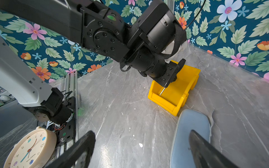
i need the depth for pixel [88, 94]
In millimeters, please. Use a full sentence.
Pixel [88, 94] has a depth from the camera of 476 millimetres.

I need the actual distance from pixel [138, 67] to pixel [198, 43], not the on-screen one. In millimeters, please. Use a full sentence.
The direct distance between pixel [138, 67] and pixel [198, 43] works out to 542 millimetres.

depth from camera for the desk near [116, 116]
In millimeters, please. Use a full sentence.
The estimated depth of the desk near [116, 116] from the camera is 372 millimetres.

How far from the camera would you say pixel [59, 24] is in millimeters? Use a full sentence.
In this image, the depth of pixel [59, 24] is roughly 134 millimetres.

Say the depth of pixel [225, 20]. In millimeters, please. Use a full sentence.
From the viewpoint of this photo, pixel [225, 20] is 410 millimetres away.

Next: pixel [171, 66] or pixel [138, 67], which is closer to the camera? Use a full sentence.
Out of pixel [171, 66] and pixel [138, 67], closest to the camera is pixel [138, 67].

